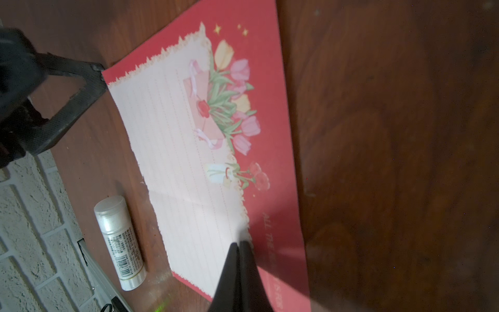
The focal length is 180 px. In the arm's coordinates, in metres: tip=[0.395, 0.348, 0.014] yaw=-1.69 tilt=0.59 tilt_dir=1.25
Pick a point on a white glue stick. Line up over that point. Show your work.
White glue stick: pixel (111, 210)
Spot straight below the gripper: (242, 244)
Offset right in the picture ≈ -0.141 m
Offset up in the picture ≈ -0.029 m, after correcting for the viewing angle (in raw pixels, the point is above the landing spot)
Picture right, in the arm's axes = (cos(yaw), sin(yaw)) = (cos(-1.69), sin(-1.69)) = (-0.119, -0.993)
Picture up, in the arm's axes = (-sin(yaw), cos(yaw)) = (0.993, -0.119)
Move = offset right × picture right + offset up × picture up = -0.141 × (-0.119, -0.993) + (-0.029) × (0.993, -0.119) = (-0.012, 0.143) m
Target = tip + move = (0.395, 0.348) + (-0.012, 0.143) = (0.383, 0.491) m
Distance to move = √((-0.012)² + 0.143²) = 0.144 m
Lined up to begin with (within 0.02 m)? 0.144 ≥ 0.02, so no
